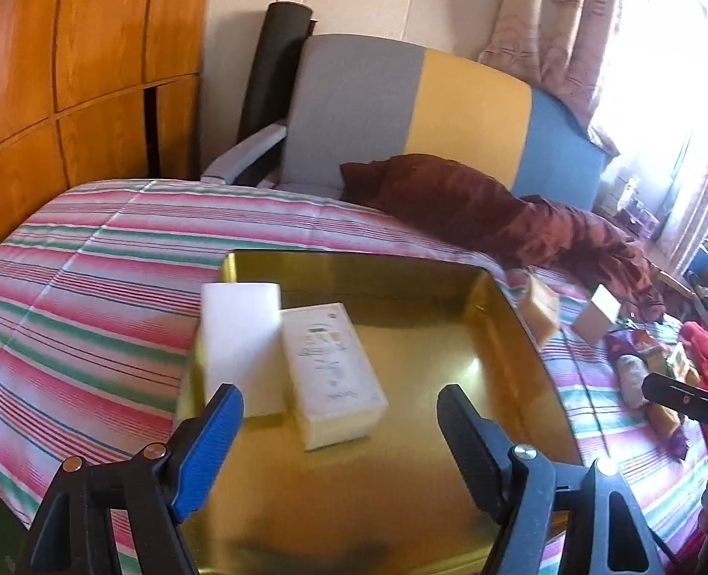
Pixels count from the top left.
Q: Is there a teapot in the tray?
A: No, there is no teapot in the tray.
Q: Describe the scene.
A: A shiny gold tray holding two pale boxes sits on a striped cover, with black gripper fingers in the foreground. A dark red cloth and assorted small items lie beyond and to the right of it. Behind are wooden cabinets, a grey, yellow and blue padded backrest, and a bright curtained window.
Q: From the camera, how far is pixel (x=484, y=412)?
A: The camera depth at pixel (x=484, y=412) is 24.9 centimetres.
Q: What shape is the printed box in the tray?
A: A rectangular block
